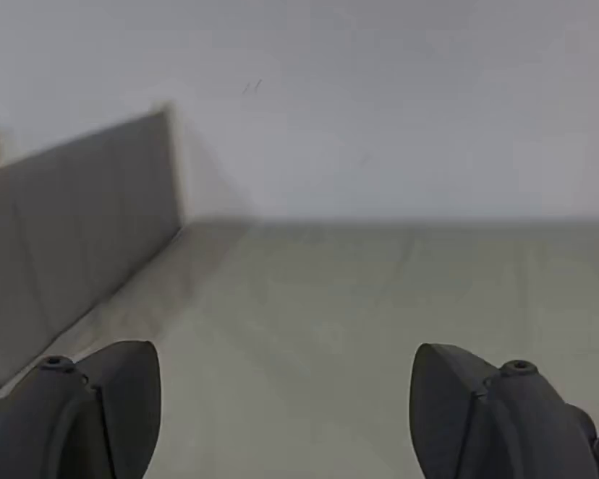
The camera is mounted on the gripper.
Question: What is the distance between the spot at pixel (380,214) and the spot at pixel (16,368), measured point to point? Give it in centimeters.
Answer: 100.7 cm

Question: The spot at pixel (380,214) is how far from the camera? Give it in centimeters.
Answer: 120.4 cm

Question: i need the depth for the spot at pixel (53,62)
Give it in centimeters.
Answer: 119.1 cm

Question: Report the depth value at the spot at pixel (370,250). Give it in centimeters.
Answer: 105.8 cm

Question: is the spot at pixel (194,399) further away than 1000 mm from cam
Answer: nope

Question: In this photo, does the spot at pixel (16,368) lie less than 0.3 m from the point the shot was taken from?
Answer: nope

